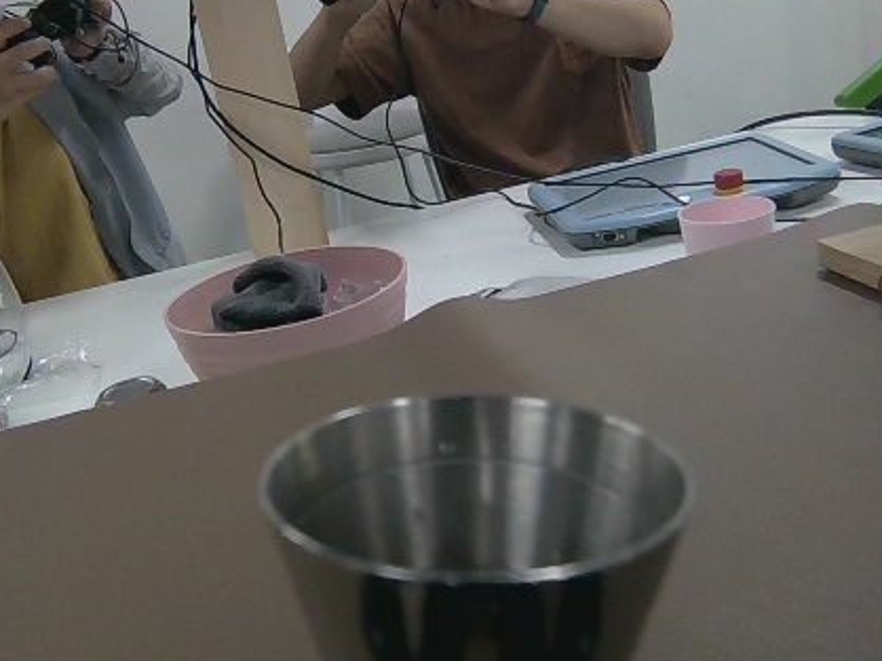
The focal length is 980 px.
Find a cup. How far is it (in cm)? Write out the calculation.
Pixel: (461, 628)
Edge pixels: (296, 591), (655, 591)
Span in pixels = 655 − 296 = 359 px
Actual span ≈ 6.9 cm
Depth = focal length × actual span ÷ span in pixels = 980 × 6.9 ÷ 359 = 18.8 cm
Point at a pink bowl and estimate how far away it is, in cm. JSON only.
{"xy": [376, 309], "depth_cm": 71.5}
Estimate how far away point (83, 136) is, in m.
1.519
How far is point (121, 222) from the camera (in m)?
1.577
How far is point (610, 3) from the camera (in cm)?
142.7
